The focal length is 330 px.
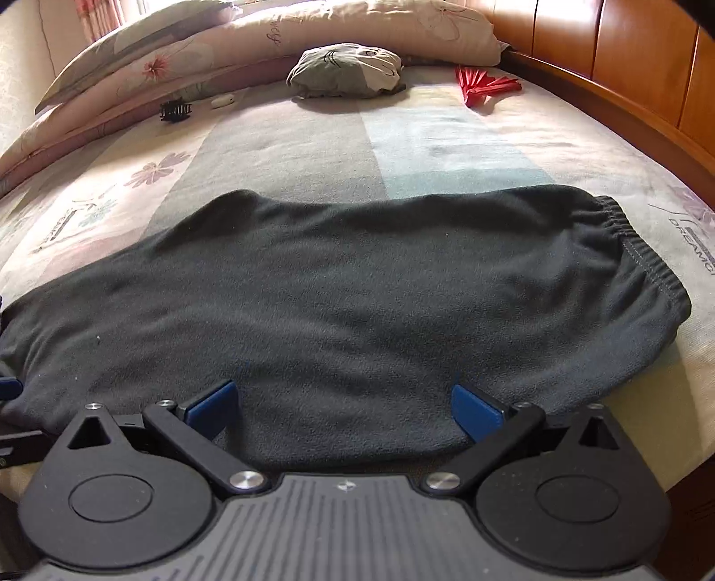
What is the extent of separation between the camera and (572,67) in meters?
0.471

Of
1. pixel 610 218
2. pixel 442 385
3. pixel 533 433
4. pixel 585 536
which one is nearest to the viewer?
pixel 585 536

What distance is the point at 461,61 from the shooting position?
644 mm

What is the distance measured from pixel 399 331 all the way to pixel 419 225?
87 millimetres

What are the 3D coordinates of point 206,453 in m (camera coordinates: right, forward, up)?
(-0.031, 0.064, -0.033)

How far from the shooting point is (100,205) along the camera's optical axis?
0.365 m

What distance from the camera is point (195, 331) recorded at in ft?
0.579

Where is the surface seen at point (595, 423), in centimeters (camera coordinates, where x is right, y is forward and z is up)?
(6.8, 6.8, -3.2)

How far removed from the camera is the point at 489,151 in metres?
0.316

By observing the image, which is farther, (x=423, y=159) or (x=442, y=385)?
(x=423, y=159)

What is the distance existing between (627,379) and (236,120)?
1.964 feet

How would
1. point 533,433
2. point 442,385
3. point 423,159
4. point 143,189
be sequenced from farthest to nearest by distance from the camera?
point 143,189 → point 423,159 → point 442,385 → point 533,433

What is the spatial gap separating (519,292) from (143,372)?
217 millimetres

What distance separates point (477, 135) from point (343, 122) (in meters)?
0.180

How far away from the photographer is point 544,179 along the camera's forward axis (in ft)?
0.876

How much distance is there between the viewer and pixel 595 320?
0.495ft

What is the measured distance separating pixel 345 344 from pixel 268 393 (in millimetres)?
46

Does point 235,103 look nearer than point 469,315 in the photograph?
No

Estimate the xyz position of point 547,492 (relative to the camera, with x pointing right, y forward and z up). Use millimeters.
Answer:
(37, 46, -34)

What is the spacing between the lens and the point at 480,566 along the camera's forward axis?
34 mm

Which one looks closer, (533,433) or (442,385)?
(533,433)

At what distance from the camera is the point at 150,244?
9.08 inches

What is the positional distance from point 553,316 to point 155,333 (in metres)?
0.232
